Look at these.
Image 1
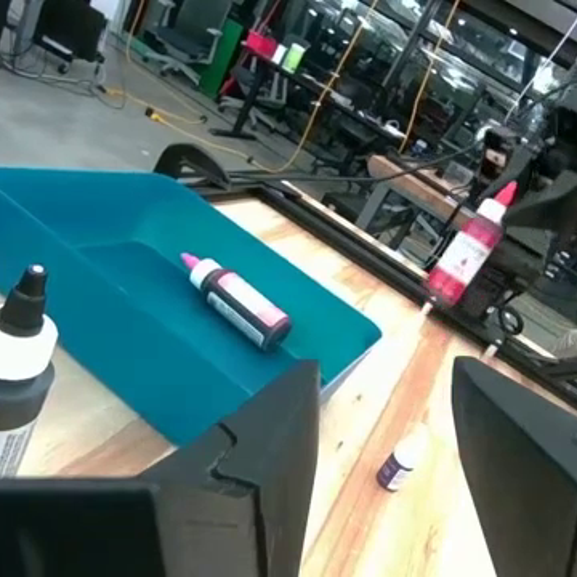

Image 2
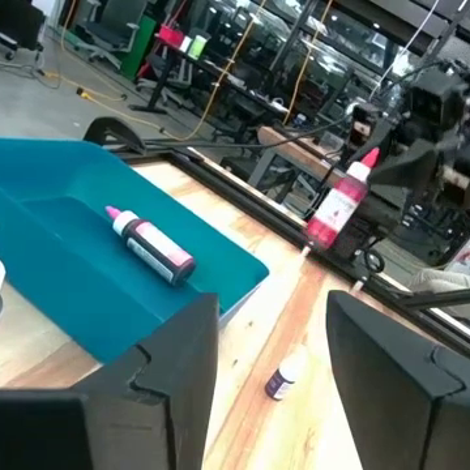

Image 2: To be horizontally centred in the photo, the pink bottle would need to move left.
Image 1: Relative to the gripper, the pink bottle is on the right.
